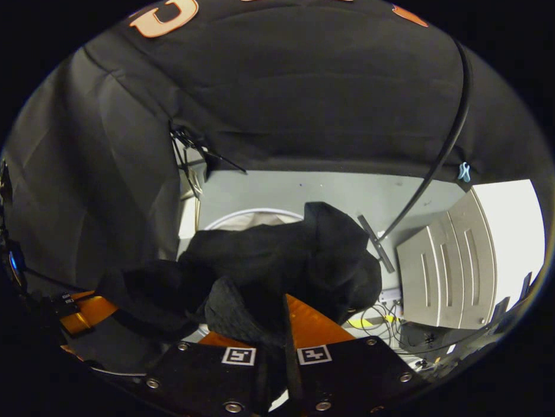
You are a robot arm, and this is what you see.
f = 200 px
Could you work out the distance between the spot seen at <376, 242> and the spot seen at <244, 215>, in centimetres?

Around 68.5 cm.

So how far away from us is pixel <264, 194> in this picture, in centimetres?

Around 107.5 cm.

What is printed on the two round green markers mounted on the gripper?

The two markers on the gripper are square and black and white, rather than round and green, and each bears a printed pattern.

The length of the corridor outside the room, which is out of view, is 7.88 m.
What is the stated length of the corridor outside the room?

7.88 m

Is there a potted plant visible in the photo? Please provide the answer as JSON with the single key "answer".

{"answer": "no"}

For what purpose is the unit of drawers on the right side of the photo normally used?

A unit of drawers is normally used for storing items.

